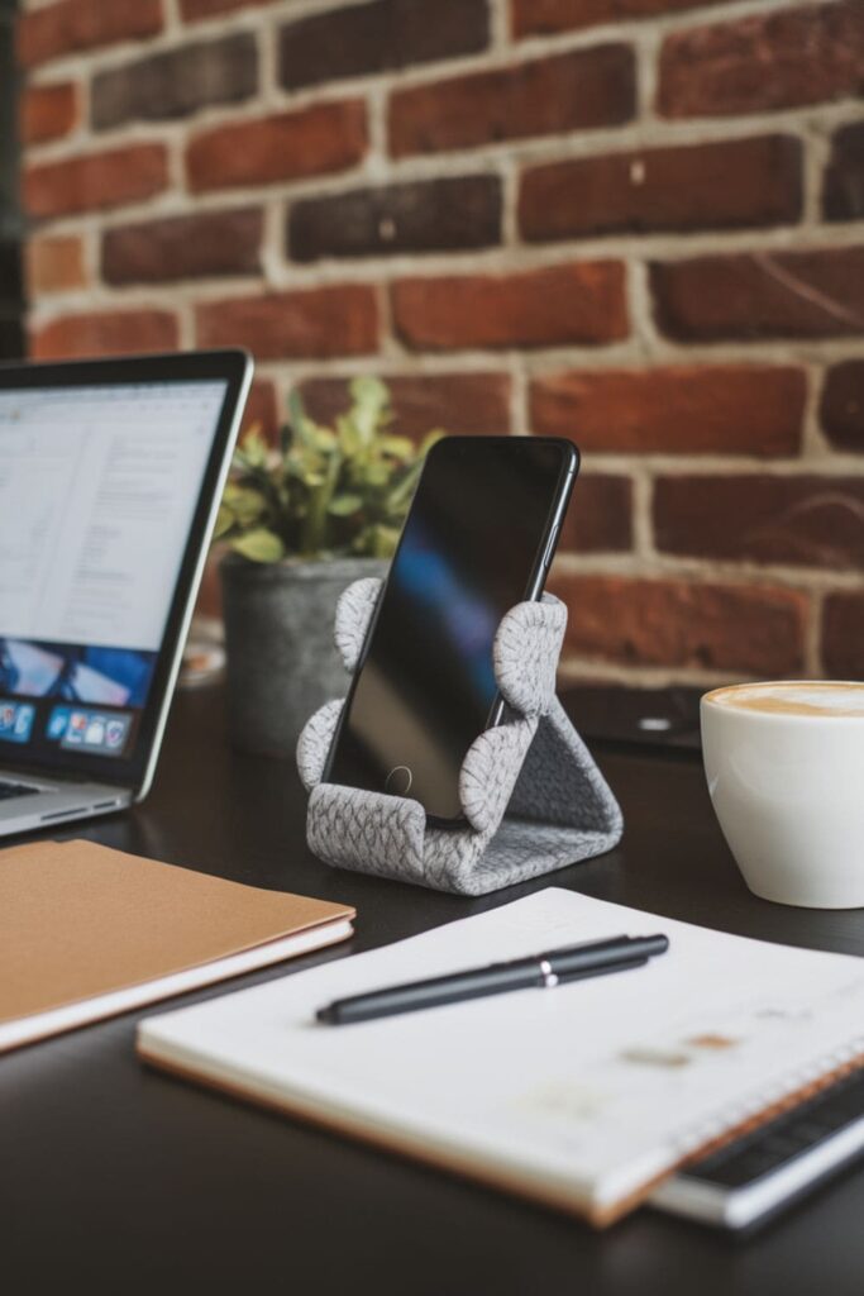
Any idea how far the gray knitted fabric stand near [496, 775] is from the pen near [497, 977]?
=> 5.3 in.
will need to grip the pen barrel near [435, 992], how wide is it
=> 0.4 in.
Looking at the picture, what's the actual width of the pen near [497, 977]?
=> 0.4 in.
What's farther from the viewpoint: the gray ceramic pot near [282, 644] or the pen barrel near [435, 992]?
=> The gray ceramic pot.
